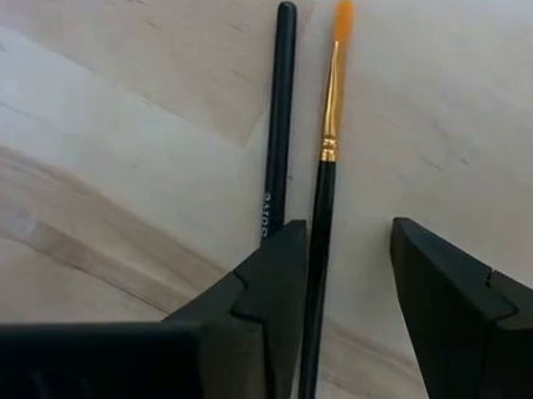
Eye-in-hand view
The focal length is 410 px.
What is the distance that the fingertips are from the orange-tipped brush located at <329, 139>? Measure in mm. Roughly is fine. Format: JSON
=> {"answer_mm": 29}
Does reaching the plain dark brush located at <281, 115> mean moving the hand left or right? Format: JSON
=> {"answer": "left"}
Along the direction of approach, how far does the plain dark brush located at <281, 115> lie ahead of the tips? Measure in mm. Roughly is fine. Format: JSON
=> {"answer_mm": 9}
Looking through the gripper camera, what's the vertical distance between the gripper's aim line and the plain dark brush located at <281, 115>? Measure in mm. Roughly is fine. Format: JSON Positive means down.
=> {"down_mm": -33}
